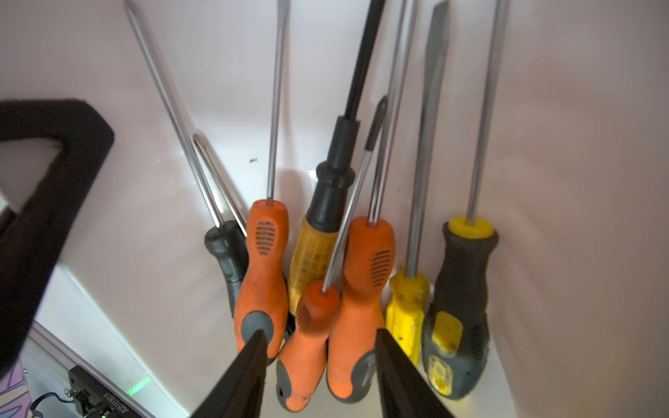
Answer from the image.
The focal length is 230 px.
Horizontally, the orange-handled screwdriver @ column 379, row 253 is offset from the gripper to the right.
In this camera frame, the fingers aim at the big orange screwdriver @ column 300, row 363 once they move down.
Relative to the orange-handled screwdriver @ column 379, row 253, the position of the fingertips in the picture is lower.
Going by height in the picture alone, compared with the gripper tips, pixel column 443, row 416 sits lower.
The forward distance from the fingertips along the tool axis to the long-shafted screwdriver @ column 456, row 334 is 0.2 in.
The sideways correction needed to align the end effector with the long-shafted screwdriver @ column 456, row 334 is 2.2 in right.
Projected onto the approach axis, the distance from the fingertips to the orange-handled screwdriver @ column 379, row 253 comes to 0.9 in.
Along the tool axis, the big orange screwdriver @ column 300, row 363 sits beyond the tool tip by 0.5 in.
